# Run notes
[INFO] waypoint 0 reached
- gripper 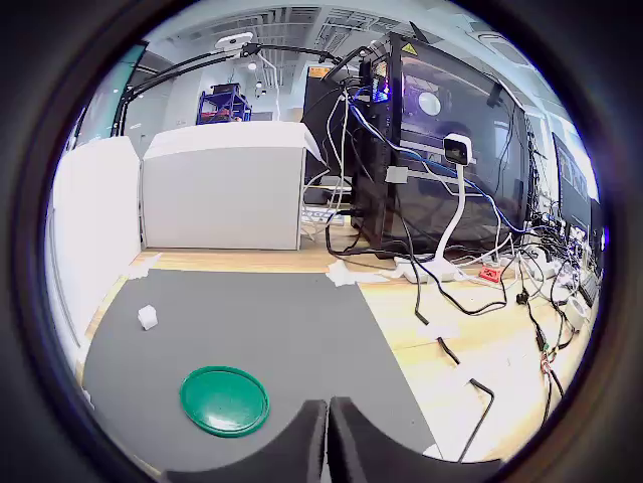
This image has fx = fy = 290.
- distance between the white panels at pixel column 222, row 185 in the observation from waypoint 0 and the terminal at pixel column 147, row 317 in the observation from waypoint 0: 28.3 cm.
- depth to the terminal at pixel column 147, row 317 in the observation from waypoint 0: 26.2 cm.
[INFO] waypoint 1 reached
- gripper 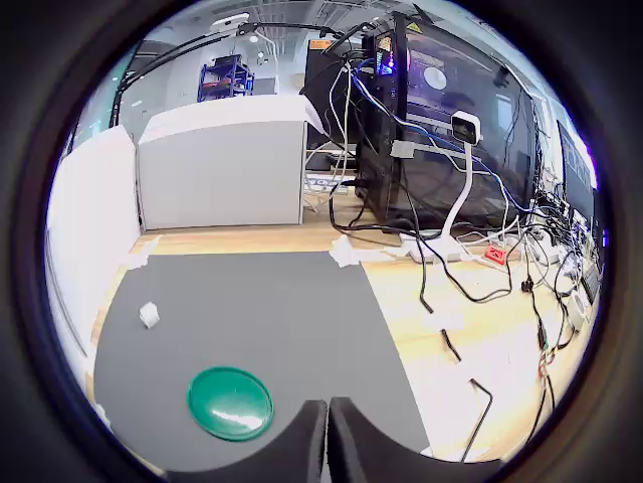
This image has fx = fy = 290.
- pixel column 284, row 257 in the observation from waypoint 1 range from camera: 42.3 cm.
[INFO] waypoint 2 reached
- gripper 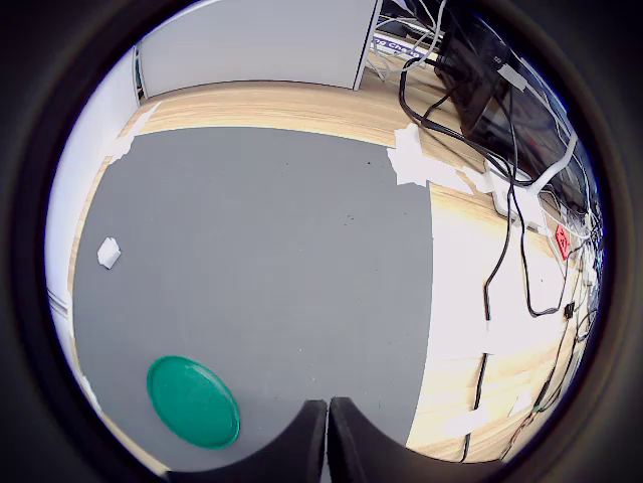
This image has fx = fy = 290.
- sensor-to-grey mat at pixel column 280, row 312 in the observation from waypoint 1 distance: 32.3 cm.
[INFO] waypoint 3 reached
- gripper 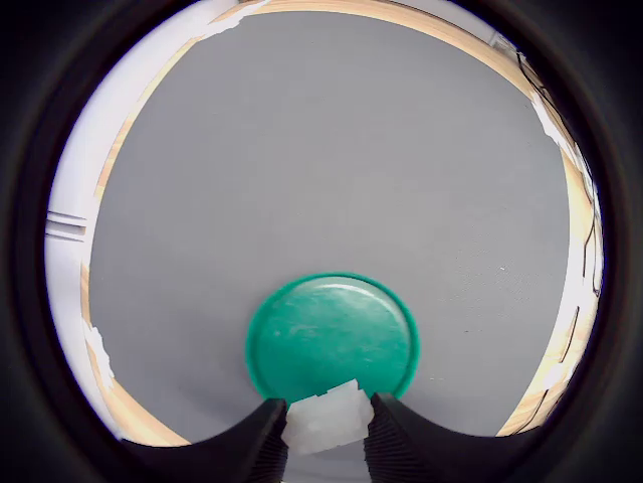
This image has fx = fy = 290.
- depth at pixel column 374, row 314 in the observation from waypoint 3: 12.8 cm.
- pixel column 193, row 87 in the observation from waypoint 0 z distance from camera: 327.7 cm.
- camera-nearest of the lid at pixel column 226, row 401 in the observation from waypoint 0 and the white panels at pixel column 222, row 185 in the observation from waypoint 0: The lid.
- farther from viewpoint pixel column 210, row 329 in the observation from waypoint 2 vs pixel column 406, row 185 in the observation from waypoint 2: Pixel column 406, row 185 in the observation from waypoint 2.
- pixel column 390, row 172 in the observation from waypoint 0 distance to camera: 47.0 cm.
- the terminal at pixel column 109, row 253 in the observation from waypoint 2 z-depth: 17.4 cm.
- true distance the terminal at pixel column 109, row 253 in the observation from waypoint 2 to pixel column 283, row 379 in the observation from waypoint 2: 19.0 cm.
